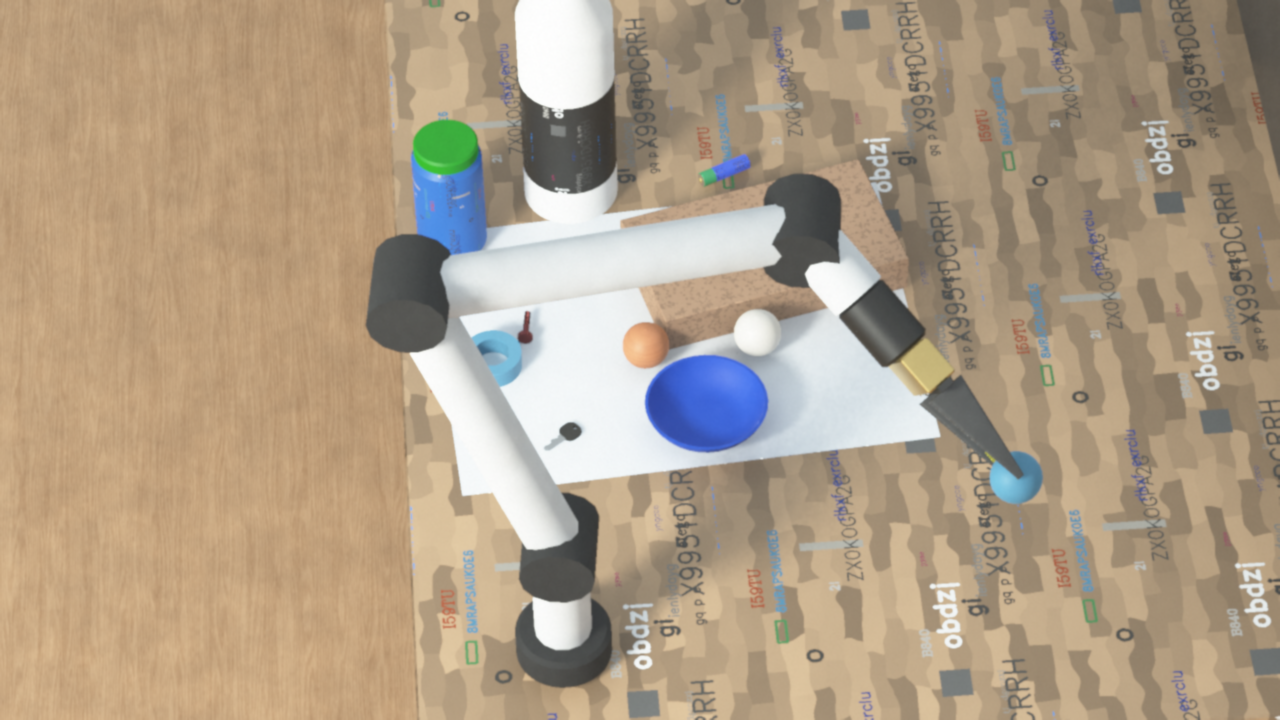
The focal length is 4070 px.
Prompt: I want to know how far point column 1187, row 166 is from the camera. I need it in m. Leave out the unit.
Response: 3.9

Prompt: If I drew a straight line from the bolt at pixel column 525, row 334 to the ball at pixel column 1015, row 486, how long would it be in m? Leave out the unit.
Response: 0.6

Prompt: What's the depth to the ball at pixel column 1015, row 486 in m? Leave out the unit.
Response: 3.3

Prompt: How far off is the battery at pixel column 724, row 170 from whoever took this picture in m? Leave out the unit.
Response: 3.9

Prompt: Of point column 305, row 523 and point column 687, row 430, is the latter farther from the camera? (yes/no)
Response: no

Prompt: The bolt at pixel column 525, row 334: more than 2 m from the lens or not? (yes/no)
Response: yes

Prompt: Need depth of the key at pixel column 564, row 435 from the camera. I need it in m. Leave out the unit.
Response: 3.7

